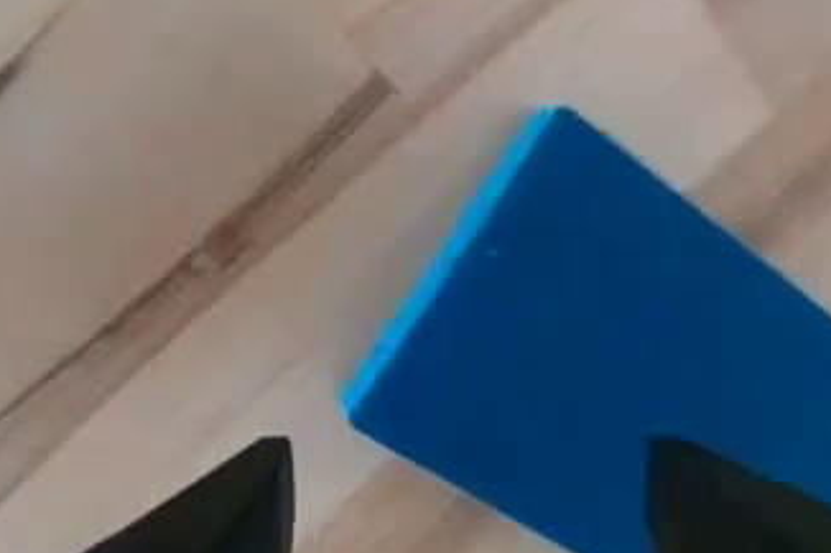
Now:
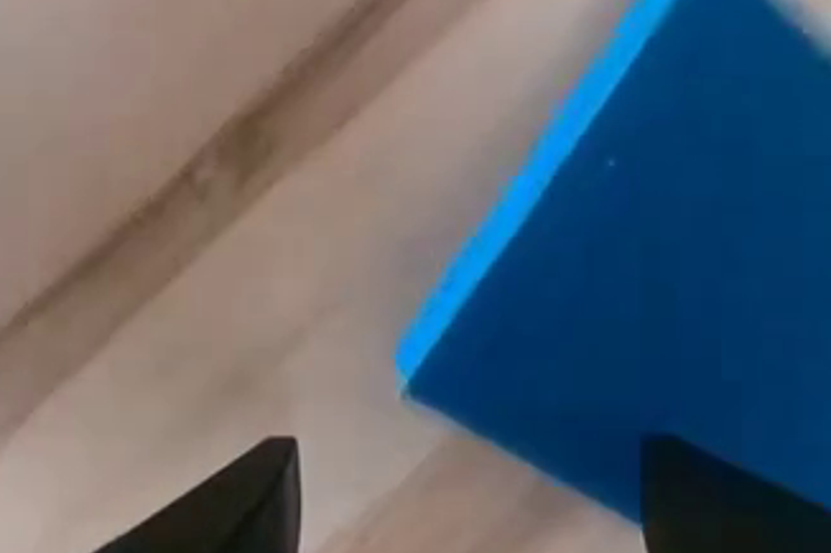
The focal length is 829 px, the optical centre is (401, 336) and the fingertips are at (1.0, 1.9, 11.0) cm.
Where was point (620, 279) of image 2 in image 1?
[505, 340]
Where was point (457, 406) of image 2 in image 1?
[392, 434]
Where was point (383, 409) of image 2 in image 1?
[332, 439]
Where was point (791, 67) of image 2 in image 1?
[627, 185]
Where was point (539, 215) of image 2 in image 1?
[450, 287]
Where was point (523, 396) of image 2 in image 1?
[437, 426]
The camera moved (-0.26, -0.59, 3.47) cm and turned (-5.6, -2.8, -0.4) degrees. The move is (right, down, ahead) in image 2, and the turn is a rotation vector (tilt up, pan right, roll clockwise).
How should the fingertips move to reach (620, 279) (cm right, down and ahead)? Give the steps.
Match in image 1: (505, 340)
Lens distortion: small
With the camera's turn undone = (505, 340) rotated by (5.6, 2.8, 0.4) degrees = (547, 259)
Shift in x = 547 - 620 = -73 px
Pixels from centre = 547 - 401 = 146 px
Depth = (focal length · move right - pixels from centre · move ahead) / shift = (829 · (-0.26) - 146 · 3.47) / (-73) = (-215.54 - 506.62) / (-73) = -722.16 / (-73) = 9.9 cm
Right of the camera = (x - centre x) · depth / focal length = (620 - 401) · 9.9 / 829 = 2.6 cm
Down from the camera = (y - centre y) · depth / focal length = (279 - 336) · 9.9 / 829 = -0.7 cm
Offset = (right, down, depth) - fingertips = (2.6, -0.7, 9.9) - (1.0, 1.9, 11.0) = (1.6, -2.6, -1.1) cm
Between the fingers? no
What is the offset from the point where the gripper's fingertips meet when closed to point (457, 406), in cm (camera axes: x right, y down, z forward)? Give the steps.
Match in image 1: (392, 434)
Lens distortion: small
With the camera's turn undone = (392, 434) rotated by (5.6, 2.8, 0.4) degrees = (432, 353)
Shift in y = 353 - 406 = -53 px
Pixels from centre = 353 - 336 = 17 px
Depth = (focal length · move down - pixels from centre · move ahead) / shift = (829 · (-0.59) - 17 · 3.47) / (-53) = (-489.11 - 58.99) / (-53) = -548.1 / (-53) = 10.3 cm
Right of the camera = (x - centre x) · depth / focal length = (457 - 401) · 10.3 / 829 = 0.7 cm
Down from the camera = (y - centre y) · depth / focal length = (406 - 336) · 10.3 / 829 = 0.9 cm
Offset = (right, down, depth) - fingertips = (0.7, 0.9, 10.3) - (1.0, 1.9, 11.0) = (-0.3, -1.0, -0.7) cm
Between the fingers? maybe
